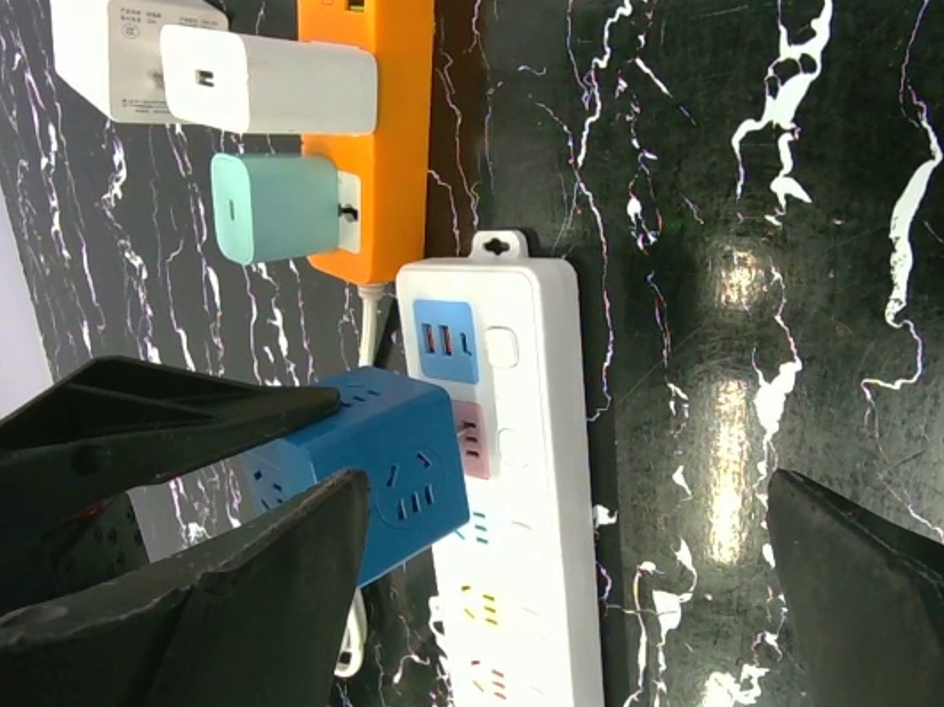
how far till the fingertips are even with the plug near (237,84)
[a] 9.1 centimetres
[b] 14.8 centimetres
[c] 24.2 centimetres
[b]

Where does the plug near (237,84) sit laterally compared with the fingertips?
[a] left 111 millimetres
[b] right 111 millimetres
[a]

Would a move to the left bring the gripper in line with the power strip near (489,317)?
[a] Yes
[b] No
[a]

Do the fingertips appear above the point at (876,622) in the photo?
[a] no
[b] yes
[b]

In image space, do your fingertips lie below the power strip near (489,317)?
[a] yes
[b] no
[a]

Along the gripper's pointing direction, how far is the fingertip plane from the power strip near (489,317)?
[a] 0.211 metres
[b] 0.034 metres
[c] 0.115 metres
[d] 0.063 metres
[c]

